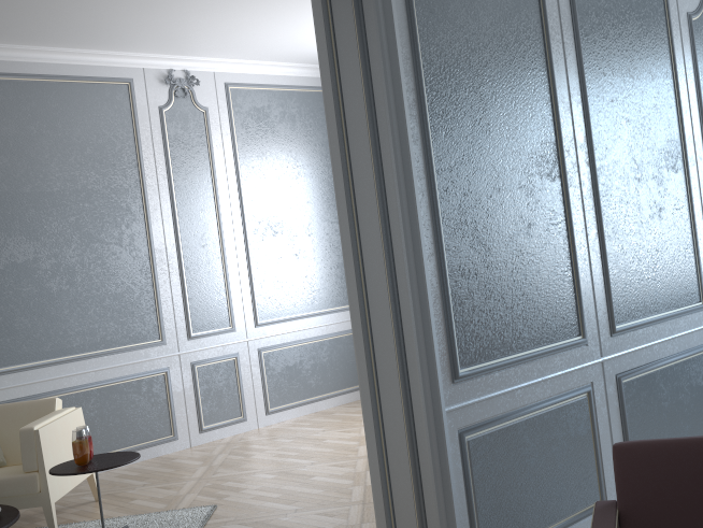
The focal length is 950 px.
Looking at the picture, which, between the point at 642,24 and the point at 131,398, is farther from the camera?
the point at 131,398

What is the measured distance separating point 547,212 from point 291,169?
4.11 m

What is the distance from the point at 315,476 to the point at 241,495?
0.43 metres

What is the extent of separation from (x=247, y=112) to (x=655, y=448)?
532cm

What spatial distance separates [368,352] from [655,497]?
1.15 metres

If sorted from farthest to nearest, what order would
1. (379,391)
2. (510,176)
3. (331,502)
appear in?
(331,502), (510,176), (379,391)

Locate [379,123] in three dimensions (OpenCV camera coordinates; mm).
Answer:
(95, -467, 3155)

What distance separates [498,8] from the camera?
354 cm

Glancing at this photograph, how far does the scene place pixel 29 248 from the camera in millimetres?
6069

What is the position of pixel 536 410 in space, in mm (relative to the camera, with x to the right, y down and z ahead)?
(687, 541, 3505)

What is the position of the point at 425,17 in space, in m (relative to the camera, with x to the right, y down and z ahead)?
(0.25, -0.85, 3.25)

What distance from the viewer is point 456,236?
10.8 ft

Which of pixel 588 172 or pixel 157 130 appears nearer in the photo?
pixel 588 172

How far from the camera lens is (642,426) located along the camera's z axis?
13.1 feet

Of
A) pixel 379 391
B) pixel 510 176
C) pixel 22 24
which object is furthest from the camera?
pixel 22 24

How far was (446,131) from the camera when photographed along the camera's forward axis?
10.8ft

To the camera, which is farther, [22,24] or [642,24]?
[22,24]

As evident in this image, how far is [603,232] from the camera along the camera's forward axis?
3.88 metres

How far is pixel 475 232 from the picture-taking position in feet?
11.0

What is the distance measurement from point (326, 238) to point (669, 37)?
3.82 metres

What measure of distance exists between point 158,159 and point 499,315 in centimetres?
393

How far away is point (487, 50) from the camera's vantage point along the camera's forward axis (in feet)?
11.4

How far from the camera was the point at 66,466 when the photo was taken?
4594 millimetres
